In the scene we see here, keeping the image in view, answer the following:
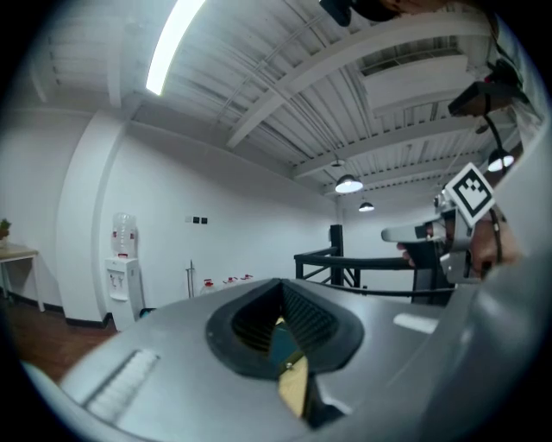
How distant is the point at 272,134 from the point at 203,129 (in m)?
1.14

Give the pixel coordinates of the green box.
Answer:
[281, 341]

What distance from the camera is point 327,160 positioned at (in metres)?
2.54

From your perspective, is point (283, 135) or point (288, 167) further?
point (288, 167)

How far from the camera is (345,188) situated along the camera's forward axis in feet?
7.16

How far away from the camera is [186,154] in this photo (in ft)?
4.94

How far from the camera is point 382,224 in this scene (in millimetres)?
4487

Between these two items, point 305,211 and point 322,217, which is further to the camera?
point 322,217

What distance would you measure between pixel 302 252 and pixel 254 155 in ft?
8.47

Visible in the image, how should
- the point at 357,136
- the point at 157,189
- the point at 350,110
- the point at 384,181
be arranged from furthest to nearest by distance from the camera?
the point at 384,181, the point at 357,136, the point at 350,110, the point at 157,189

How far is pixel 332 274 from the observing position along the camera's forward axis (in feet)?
5.41

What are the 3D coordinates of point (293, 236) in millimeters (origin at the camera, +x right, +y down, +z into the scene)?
(414, 437, 3111)

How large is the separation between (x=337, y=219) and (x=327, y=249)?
476.0 centimetres

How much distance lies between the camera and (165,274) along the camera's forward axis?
3.988 feet

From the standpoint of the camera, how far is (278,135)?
205.1 centimetres

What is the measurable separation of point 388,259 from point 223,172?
224.9 centimetres

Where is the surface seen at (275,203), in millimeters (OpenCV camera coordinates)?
(-24, -319, 2750)

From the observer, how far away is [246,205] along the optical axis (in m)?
2.22
